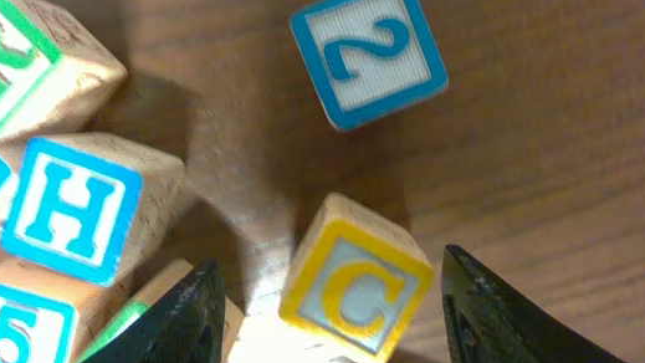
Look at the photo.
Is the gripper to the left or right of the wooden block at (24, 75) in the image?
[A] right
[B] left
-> [A] right
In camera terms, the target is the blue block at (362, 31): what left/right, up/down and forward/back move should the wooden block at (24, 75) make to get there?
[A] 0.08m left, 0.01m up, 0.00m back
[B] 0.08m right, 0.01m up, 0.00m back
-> [B] 0.08m right, 0.01m up, 0.00m back
